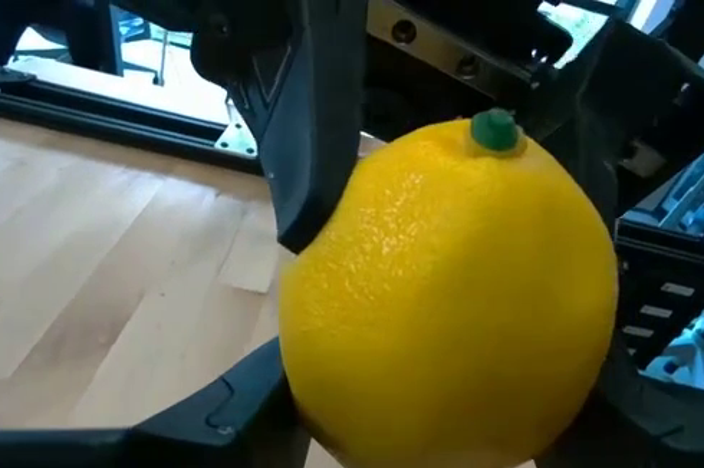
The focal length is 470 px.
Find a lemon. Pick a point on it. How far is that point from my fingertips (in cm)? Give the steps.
Where the fingertips would meet: pixel (418, 344), depth ~ 11.0 cm
Lemon: pixel (448, 293), depth ~ 6.3 cm
Forward = object depth - fingertip depth = 6.3 - 11.0 = -4.7 cm
Right of the fingertips ~ 0.0 cm
Down from the fingertips ~ -1.5 cm
Straight-line distance = sqrt(forward**2 + right**2 + down**2) = sqrt((-4.7)**2 + 0.0**2 + (-1.5)**2) = 4.9 cm
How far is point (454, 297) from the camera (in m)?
0.063
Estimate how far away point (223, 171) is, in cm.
55.3
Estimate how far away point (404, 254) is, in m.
0.065
